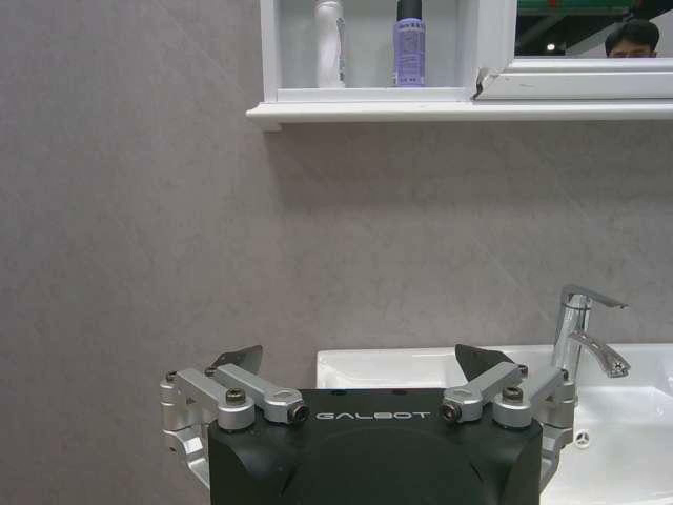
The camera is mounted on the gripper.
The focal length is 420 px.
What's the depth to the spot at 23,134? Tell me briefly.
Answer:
Looks like 65.3 cm.
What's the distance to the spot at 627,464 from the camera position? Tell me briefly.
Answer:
Close to 61.2 cm.
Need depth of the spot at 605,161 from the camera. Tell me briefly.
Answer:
66.7 cm or so.
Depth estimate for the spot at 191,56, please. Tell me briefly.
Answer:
Estimated at 63.4 cm.
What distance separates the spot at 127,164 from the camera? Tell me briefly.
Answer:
Maybe 66.4 cm.
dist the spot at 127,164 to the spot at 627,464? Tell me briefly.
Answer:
Just about 89.7 cm.
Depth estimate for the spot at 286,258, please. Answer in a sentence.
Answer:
I'd say 69.1 cm.
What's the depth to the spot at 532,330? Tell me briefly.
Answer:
Depth: 72.0 cm.
